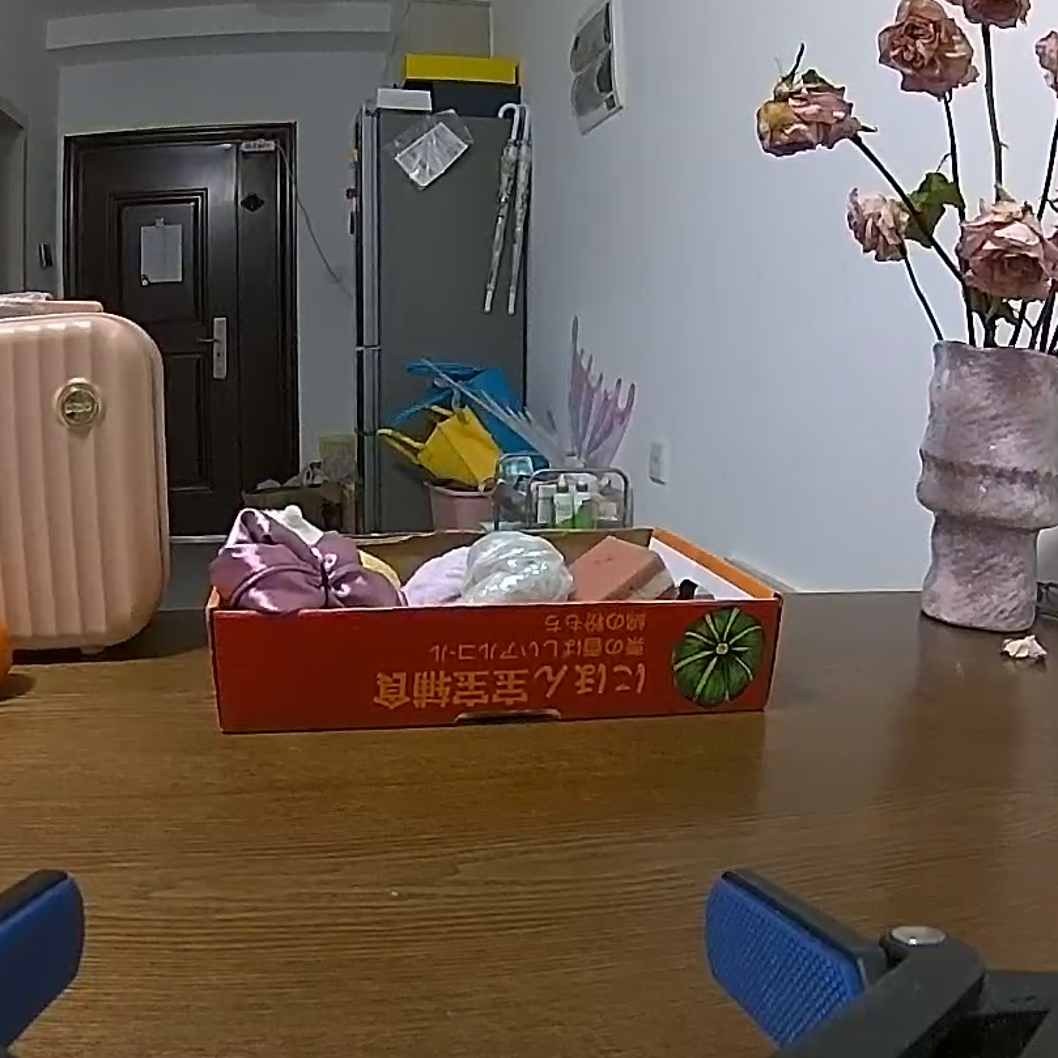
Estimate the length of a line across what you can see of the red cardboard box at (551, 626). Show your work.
Physical span ≈ 32.7 cm
Edge pixels: (210, 643), (780, 616)
Span in the image = √((780 − 210)² + (643 − 616)²) = 571 px
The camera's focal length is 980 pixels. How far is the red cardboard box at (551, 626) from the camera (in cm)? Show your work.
Distance = focal length × physical span / span in the image = 980 × 32.7 / 571 = 56.1 cm
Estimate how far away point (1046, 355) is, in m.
0.648
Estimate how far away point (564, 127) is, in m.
2.563
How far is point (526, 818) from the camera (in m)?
0.444
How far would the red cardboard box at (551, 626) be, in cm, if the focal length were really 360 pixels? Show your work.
Distance = focal length × physical span / span in the image = 360 × 32.7 / 571 = 20.6 cm
